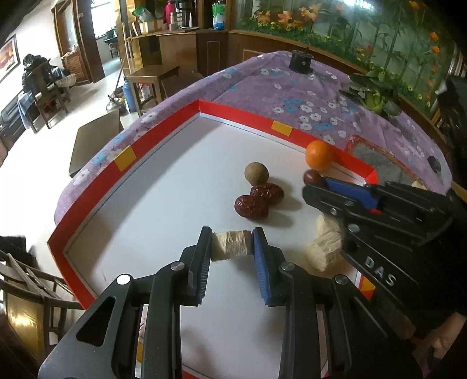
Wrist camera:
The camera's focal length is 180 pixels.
**Question:** If the picture were flipped upside down, would the brown round fruit at pixel (256, 174) be above the leafy green plant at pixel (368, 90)?
**Answer:** yes

**Question:** Turning the camera which way, right or left, would succeed in moving the leafy green plant toward the centre of the frame?
**Answer:** right

**Question:** Moving straight at a fixed speed, which of the brown round fruit at pixel (256, 174) or the leafy green plant would take the camera fewer seconds to touch?
**Answer:** the brown round fruit

**Question:** Would a coin placed midway between the leafy green plant and the brown round fruit at pixel (256, 174) be on the left of the brown round fruit at pixel (256, 174) in the photo?
**Answer:** no

**Question:** A rangefinder aimed at the brown round fruit at pixel (256, 174) accidentally measured the leafy green plant instead. Is the resulting reading for the brown round fruit at pixel (256, 174) too high or too low?
**Answer:** too high

